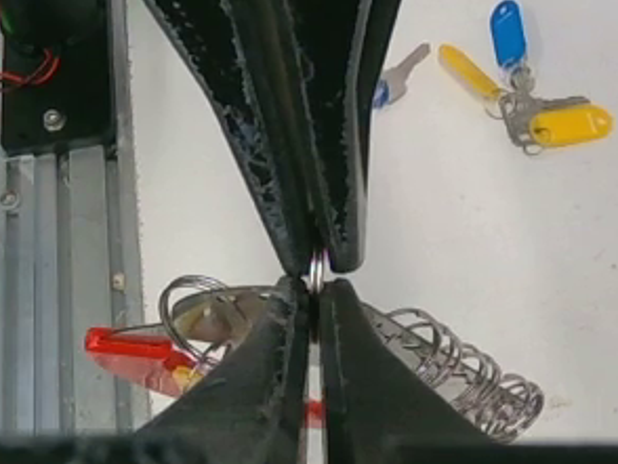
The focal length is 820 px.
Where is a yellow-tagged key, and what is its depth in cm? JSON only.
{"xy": [570, 124], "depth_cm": 47.1}
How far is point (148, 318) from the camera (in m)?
0.437
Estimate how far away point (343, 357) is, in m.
0.103
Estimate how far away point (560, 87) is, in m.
0.491
